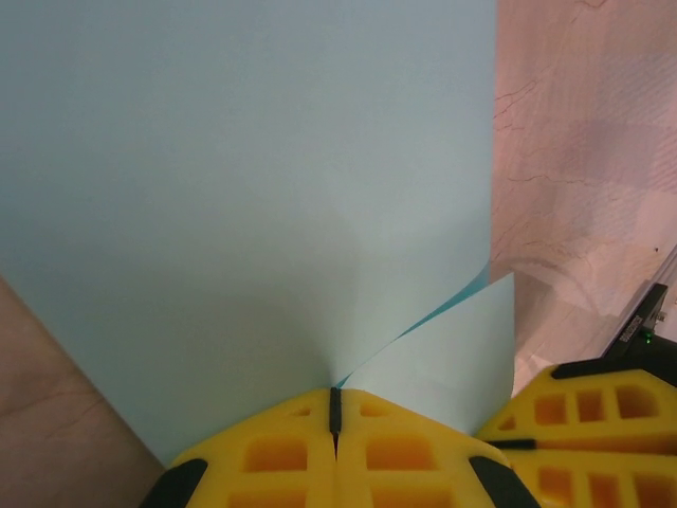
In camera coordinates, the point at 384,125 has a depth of 79 mm.
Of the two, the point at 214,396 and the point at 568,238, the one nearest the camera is the point at 214,396.
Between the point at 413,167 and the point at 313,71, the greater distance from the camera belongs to the point at 413,167.
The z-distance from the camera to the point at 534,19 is 104 mm.
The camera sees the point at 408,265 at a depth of 99 mm.
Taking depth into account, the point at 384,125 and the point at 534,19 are 60 mm apart.
